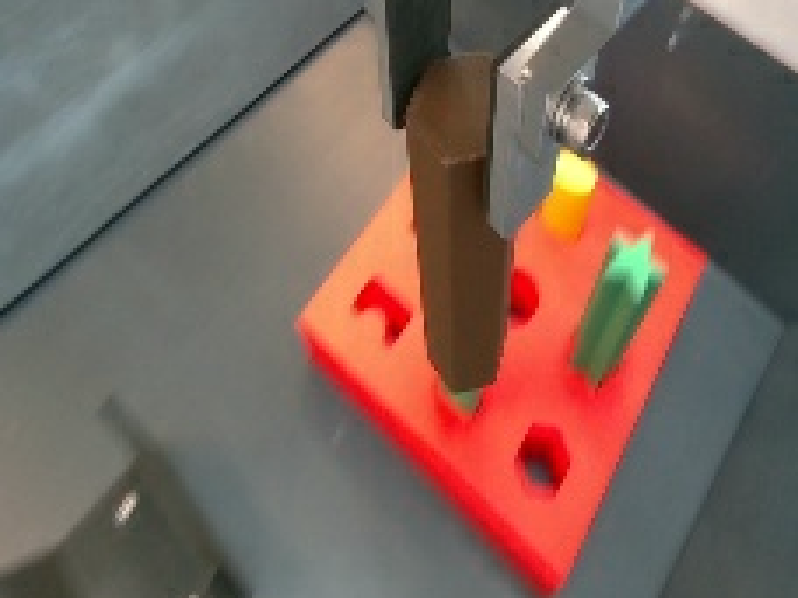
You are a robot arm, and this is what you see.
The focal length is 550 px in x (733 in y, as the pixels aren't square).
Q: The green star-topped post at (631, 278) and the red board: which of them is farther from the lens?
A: red board
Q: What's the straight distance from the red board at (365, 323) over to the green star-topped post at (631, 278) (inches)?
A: 7.6
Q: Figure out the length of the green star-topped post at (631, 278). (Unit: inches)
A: 3.7
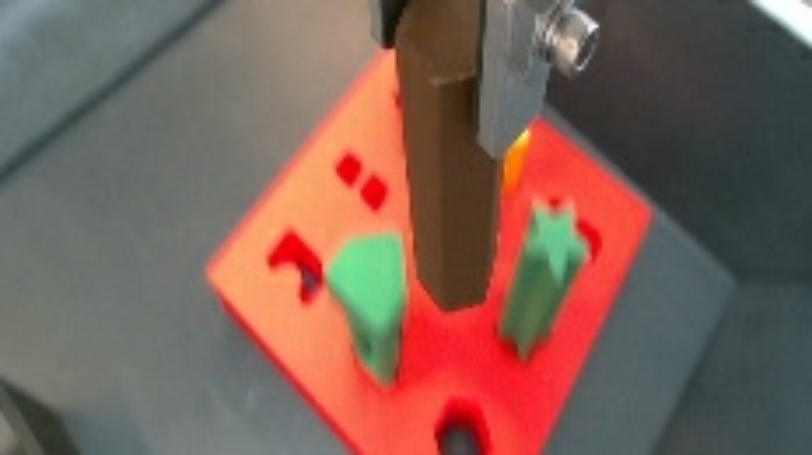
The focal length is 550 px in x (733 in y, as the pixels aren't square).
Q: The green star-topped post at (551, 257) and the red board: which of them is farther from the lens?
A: red board
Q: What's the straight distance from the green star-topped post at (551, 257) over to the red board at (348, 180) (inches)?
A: 7.8
